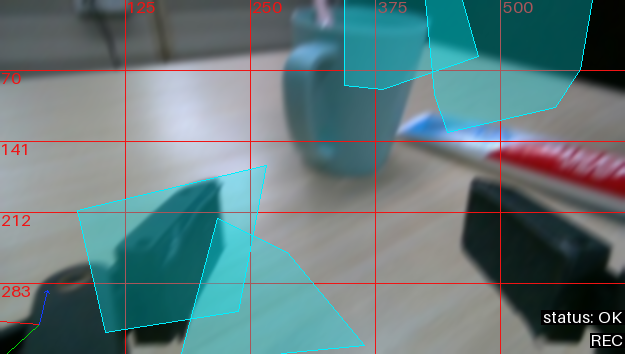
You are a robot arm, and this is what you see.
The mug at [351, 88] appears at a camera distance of nineteen centimetres.
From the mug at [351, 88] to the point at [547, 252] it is fourteen centimetres.
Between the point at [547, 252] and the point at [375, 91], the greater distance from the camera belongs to the point at [375, 91].
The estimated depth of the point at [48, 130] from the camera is twenty-seven centimetres.
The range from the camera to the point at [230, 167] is twenty-three centimetres.
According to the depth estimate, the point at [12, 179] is twenty-one centimetres from the camera.
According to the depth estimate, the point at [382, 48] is seventeen centimetres from the camera.
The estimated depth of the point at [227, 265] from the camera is sixteen centimetres.
